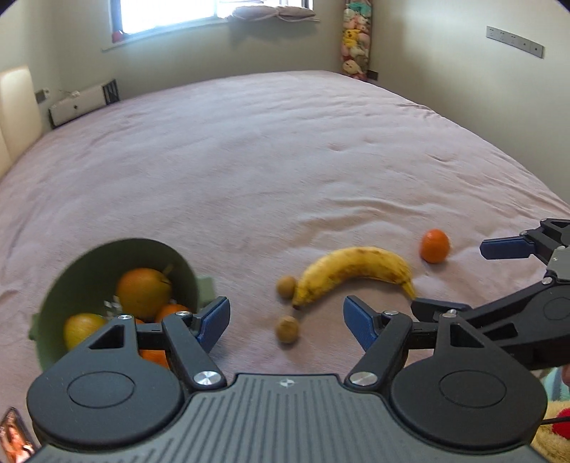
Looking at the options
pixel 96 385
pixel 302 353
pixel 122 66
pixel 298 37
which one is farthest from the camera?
pixel 298 37

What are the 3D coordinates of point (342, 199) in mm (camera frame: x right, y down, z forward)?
(93, -65, 431)

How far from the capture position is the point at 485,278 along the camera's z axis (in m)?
0.305

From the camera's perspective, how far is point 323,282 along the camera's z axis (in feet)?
0.944

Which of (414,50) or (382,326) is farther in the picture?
(414,50)

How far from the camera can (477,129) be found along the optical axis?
53.16 inches

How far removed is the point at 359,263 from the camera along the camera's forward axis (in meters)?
0.301

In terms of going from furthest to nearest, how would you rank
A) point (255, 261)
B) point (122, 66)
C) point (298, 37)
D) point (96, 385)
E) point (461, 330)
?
point (298, 37), point (122, 66), point (255, 261), point (461, 330), point (96, 385)

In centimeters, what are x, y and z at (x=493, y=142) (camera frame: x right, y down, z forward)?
(135.6, -62.5, 126.4)

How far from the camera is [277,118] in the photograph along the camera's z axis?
0.736 m

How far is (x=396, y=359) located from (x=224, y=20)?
241.5 centimetres

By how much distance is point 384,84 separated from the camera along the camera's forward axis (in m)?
2.009

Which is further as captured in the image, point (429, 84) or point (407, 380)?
point (429, 84)

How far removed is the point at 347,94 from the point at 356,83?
26.3cm

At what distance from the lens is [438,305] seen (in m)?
0.153

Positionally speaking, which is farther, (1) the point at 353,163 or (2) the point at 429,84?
(2) the point at 429,84

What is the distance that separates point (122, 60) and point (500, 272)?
8.155 ft

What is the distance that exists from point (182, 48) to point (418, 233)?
87.34 inches

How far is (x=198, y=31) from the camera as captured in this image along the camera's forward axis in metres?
1.567

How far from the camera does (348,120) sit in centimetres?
72.8

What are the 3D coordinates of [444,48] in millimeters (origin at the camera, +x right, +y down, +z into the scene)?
(1131, -1362, 1280)

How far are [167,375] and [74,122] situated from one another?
1.719 meters

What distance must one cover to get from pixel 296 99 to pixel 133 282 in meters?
0.875
